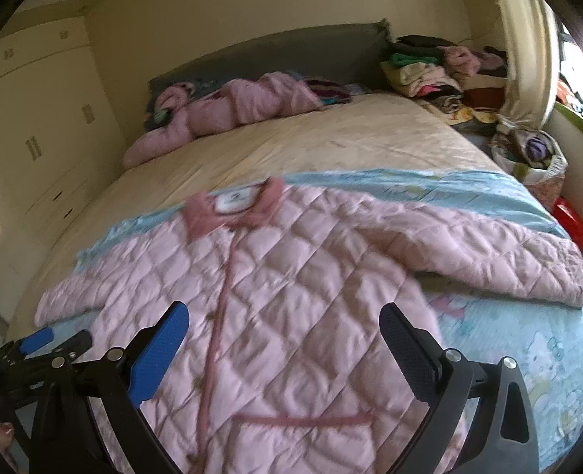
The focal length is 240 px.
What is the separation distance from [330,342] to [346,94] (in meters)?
1.401

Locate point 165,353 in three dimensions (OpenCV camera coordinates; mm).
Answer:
(-53, 49, 80)

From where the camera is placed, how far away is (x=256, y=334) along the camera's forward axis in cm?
26.4

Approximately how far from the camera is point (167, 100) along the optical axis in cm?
124.1

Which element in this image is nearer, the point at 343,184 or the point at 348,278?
the point at 348,278

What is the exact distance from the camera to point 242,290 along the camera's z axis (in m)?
0.323

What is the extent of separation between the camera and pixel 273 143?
0.849 m

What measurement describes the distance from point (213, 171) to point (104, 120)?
2284 millimetres

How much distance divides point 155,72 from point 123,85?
473 mm

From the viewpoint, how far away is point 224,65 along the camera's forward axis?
4.913ft

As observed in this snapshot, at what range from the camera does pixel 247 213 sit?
46.5cm

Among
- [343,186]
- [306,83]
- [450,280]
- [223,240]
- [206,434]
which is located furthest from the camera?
[306,83]

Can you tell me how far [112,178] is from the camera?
6.483 ft

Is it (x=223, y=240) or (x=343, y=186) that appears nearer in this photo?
(x=223, y=240)

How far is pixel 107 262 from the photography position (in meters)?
0.430

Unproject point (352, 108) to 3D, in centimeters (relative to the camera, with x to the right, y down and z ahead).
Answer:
(32.3, -66.8, 107.7)

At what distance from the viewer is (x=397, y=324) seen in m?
0.089

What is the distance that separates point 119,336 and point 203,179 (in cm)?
58.4

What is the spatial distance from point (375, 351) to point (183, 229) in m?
0.427

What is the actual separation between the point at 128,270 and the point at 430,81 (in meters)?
1.680

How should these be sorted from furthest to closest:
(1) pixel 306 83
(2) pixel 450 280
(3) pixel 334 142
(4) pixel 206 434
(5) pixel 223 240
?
1. (1) pixel 306 83
2. (3) pixel 334 142
3. (5) pixel 223 240
4. (2) pixel 450 280
5. (4) pixel 206 434

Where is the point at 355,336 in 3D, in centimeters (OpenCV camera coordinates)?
(6.8, 10.5, 22.9)

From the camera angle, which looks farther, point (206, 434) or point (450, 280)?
point (450, 280)
